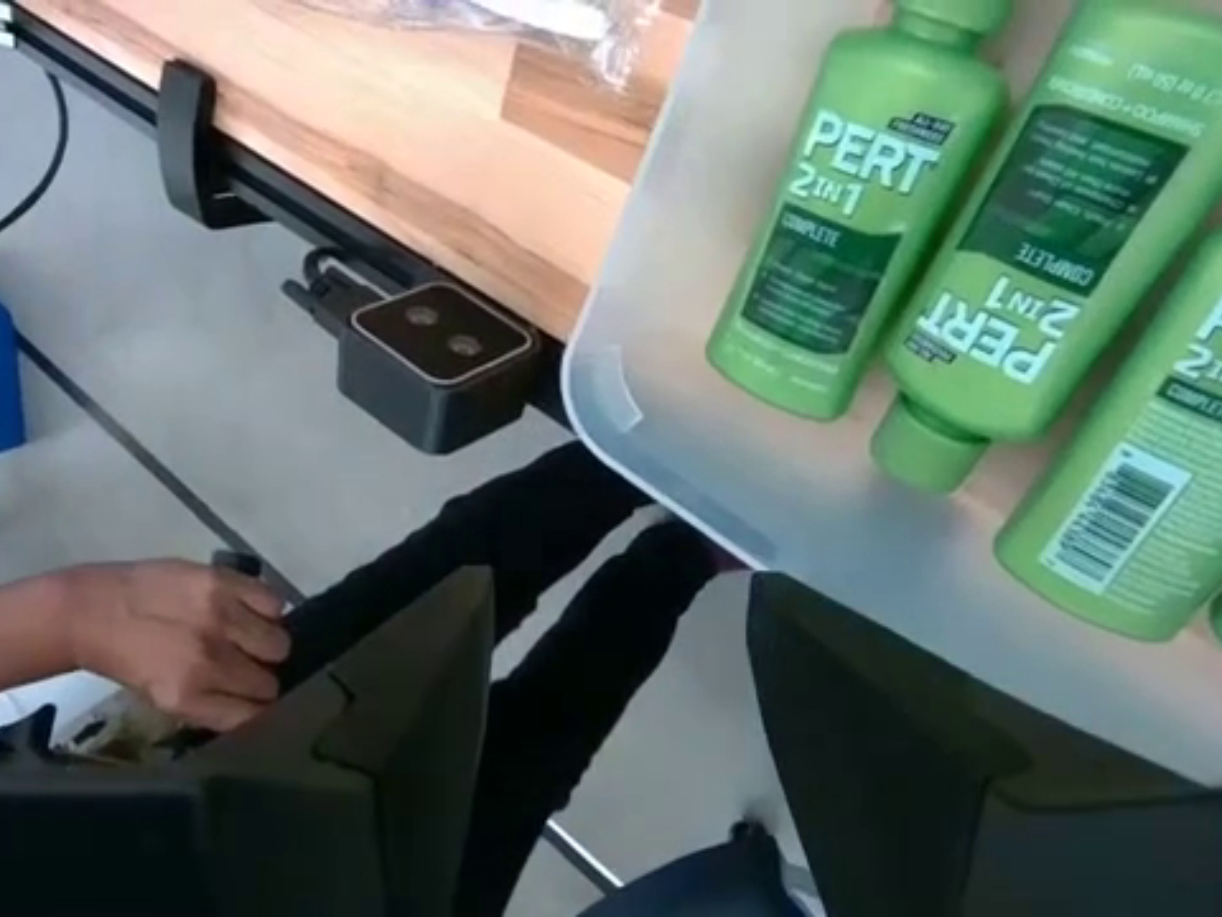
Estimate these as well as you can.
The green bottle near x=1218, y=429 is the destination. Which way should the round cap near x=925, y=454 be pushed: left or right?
Right.

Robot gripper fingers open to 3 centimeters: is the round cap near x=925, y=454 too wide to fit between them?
No.

